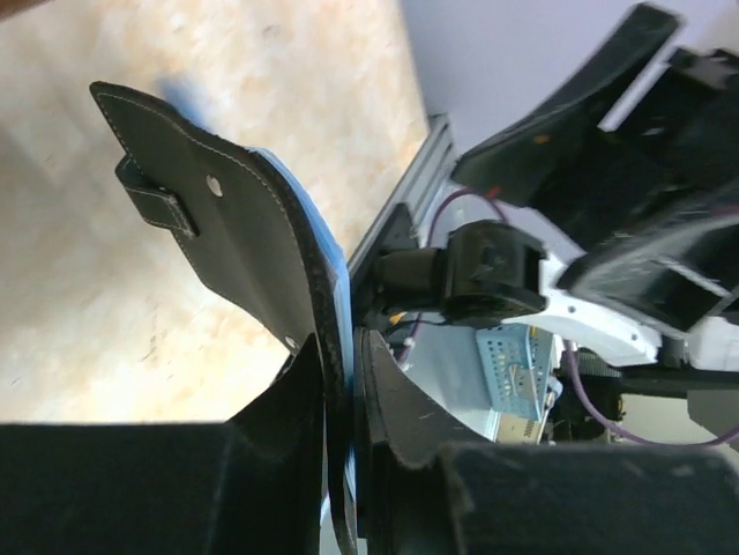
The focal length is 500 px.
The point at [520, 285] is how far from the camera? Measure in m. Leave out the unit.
0.410
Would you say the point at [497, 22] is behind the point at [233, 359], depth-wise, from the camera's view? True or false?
true
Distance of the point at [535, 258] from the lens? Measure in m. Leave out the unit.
0.430
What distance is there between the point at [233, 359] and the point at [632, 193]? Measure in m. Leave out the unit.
0.241
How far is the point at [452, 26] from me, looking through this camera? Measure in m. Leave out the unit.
0.619
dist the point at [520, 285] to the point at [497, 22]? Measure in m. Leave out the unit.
0.366
